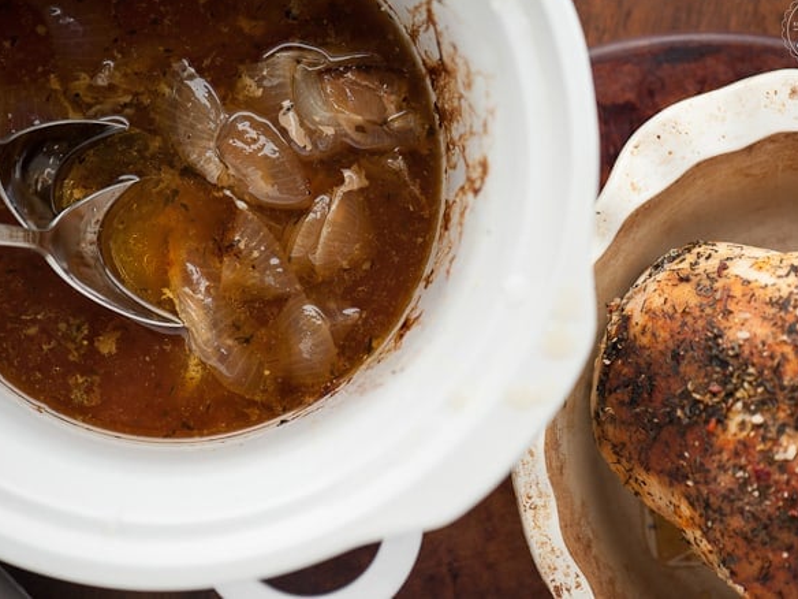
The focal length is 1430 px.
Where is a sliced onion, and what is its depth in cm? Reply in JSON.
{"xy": [334, 100], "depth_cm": 53.1}
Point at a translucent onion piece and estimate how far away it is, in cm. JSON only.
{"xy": [216, 322], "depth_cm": 52.9}
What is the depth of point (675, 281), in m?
0.574
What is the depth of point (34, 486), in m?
0.499
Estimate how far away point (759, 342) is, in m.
0.553
